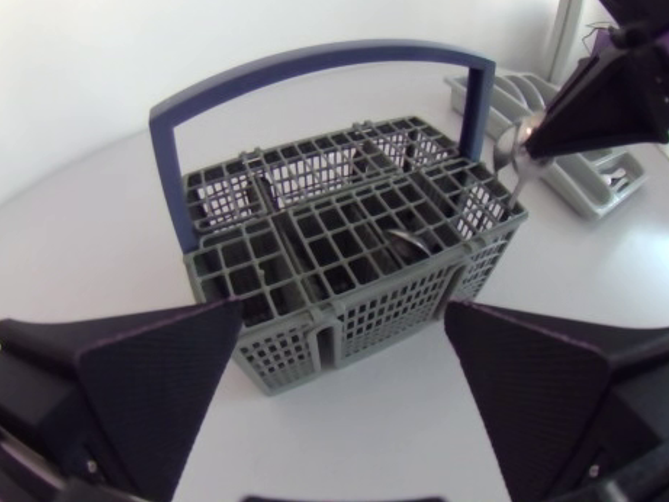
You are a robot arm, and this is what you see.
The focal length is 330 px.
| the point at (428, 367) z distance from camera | 10.1 in |
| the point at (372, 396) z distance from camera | 9.6 in |
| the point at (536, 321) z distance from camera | 2.4 in |
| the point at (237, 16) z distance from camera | 18.2 in |
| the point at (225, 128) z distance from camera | 19.5 in |
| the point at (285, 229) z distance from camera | 7.7 in |
